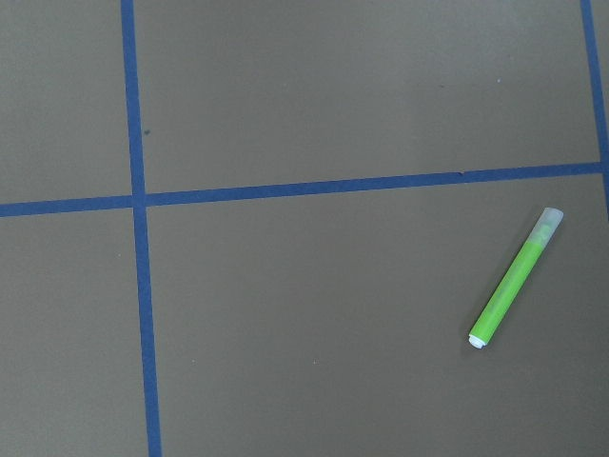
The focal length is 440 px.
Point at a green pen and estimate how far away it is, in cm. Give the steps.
Location: (481, 333)
Opposite edges: (474, 345), (555, 209)
Apparent span = √((555 − 474)² + (345 − 209)²) = 158 px
True span ≈ 13.4 cm
Depth = focal length × true span / apparent span = 440 × 13.4 / 158 = 37.3 cm
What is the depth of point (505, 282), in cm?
36.6
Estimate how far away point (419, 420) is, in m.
0.364
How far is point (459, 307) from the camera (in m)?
0.372
